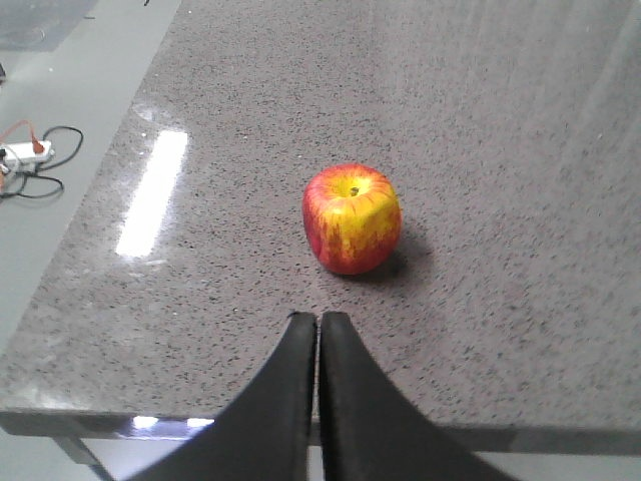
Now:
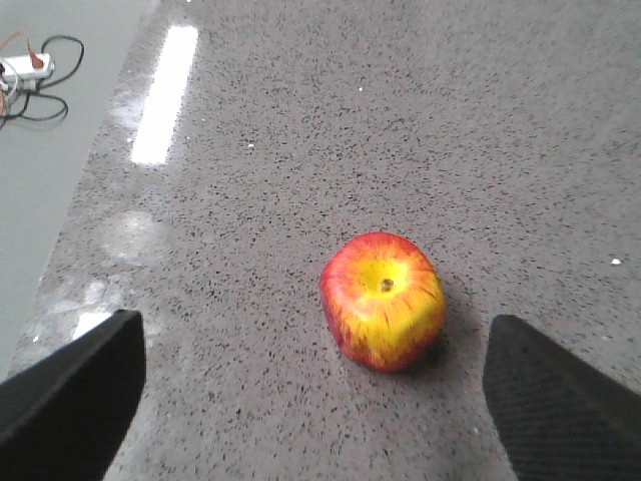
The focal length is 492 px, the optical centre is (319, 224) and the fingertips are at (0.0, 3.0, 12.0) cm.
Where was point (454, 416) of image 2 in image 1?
[412, 308]
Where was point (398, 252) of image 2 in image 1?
[362, 172]
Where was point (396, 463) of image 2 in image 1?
[364, 340]
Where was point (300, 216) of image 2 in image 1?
[286, 182]
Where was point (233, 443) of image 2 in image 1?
[230, 330]
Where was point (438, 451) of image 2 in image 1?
[399, 331]
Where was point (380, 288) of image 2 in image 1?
[348, 193]
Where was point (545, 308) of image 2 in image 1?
[484, 237]
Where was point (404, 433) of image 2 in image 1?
[371, 320]
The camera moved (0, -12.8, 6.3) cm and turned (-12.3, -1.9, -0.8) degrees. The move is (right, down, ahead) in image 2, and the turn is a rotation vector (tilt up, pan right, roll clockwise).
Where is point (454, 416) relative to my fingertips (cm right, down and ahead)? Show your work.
Same point in image 1: (412, 308)
Lens distortion: small
Corrected for the turn = (412, 308) rotated by (12.3, 1.9, 0.8) degrees = (427, 203)
Shift in y = 203 − 416 = -213 px
Pixels from centre = 203 − 224 = -21 px
Depth = (focal length × move down − pixels from centre × move ahead) / shift = (492 × (-12.8) − (-21) × 6.3) / (-213) = (-6297.6 − (-132.3)) / (-213) = -6165.3 / (-213) = 28.9 cm
Right of the camera = (x − centre x) × depth / focal length = (454 − 319) × 28.9 / 492 = 7.9 cm
Down from the camera = (y − centre y) × depth / focal length = (416 − 224) × 28.9 / 492 = 11.3 cm
Offset = (right, down, depth) − fingertips = (7.9, 11.3, 28.9) − (0.0, 3.0, 12.0) = (7.9, 8.3, 16.9) cm
If I closed now, would that point be between the fingertips? no
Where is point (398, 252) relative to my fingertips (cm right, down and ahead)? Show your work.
Same point in image 1: (362, 172)
Lens distortion: small
Corrected for the turn = (362, 172) rotated by (12.3, 1.9, 0.8) degrees = (383, 61)
Shift in y = 61 − 252 = -191 px
Pixels from centre = 61 − 224 = -163 px
Depth = (focal length × move down − pixels from centre × move ahead) / shift = (492 × (-12.8) − (-163) × 6.3) / (-191) = (-6297.6 − (-1026.9)) / (-191) = -5270.7 / (-191) = 27.6 cm
Right of the camera = (x − centre x) × depth / focal length = (398 − 319) × 27.6 / 492 = 4.4 cm
Down from the camera = (y − centre y) × depth / focal length = (252 − 224) × 27.6 / 492 = 1.6 cm
Offset = (right, down, depth) − fingertips = (4.4, 1.6, 27.6) − (0.0, 3.0, 12.0) = (4.4, -1.4, 15.6) cm
If I closed now, would that point be between the fingertips? no
